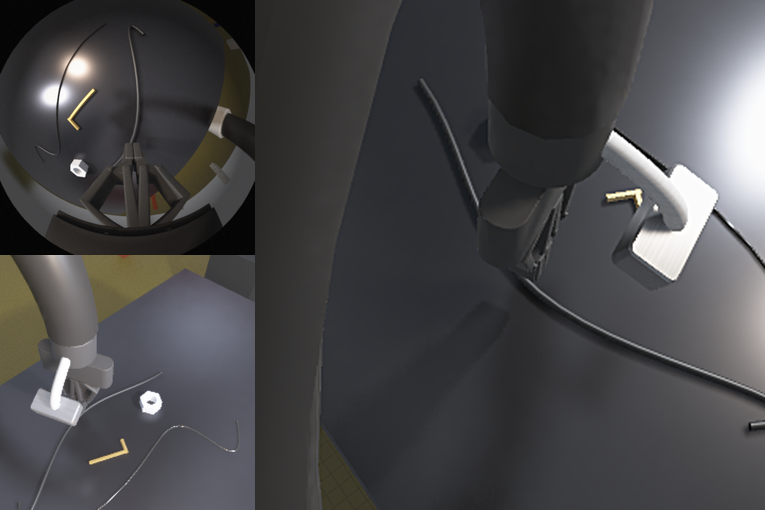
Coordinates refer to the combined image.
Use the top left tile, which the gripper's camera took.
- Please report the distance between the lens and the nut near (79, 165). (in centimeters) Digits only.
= 15.1
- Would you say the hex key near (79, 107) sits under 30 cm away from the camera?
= yes
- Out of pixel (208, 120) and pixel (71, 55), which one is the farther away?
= pixel (208, 120)
